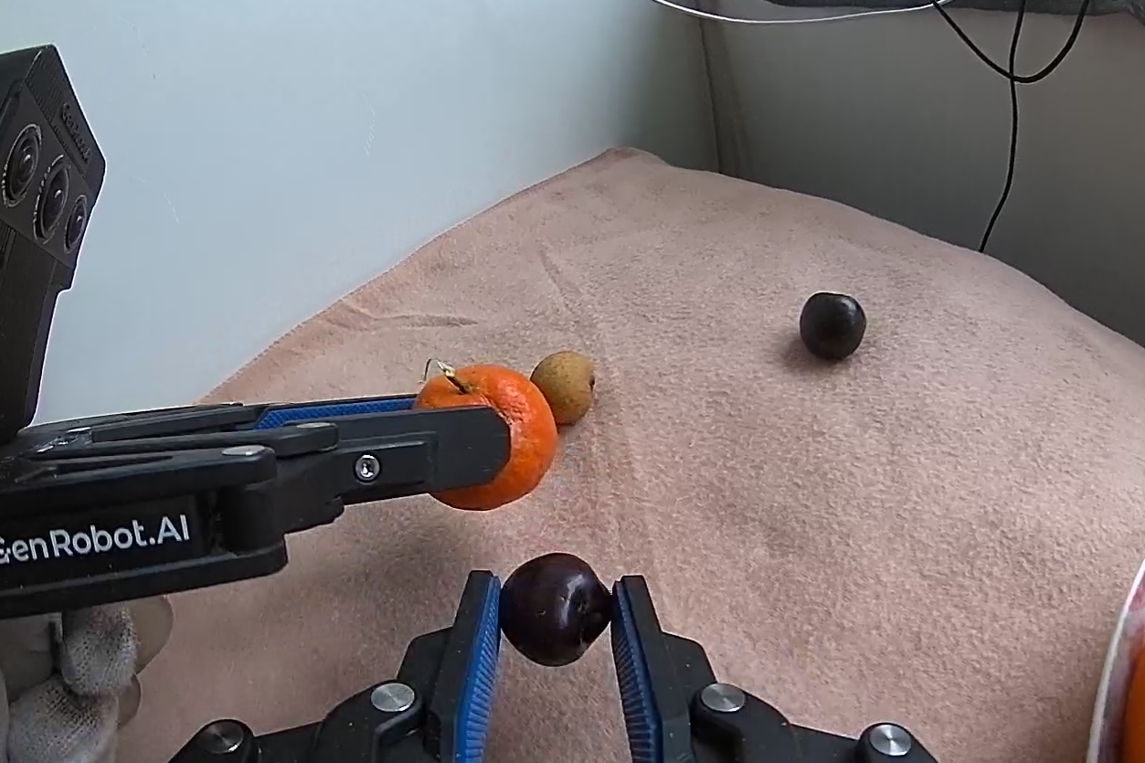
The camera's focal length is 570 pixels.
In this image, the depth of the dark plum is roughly 112 mm.
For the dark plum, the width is 23 mm.
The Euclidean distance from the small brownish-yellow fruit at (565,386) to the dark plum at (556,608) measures 104 mm.
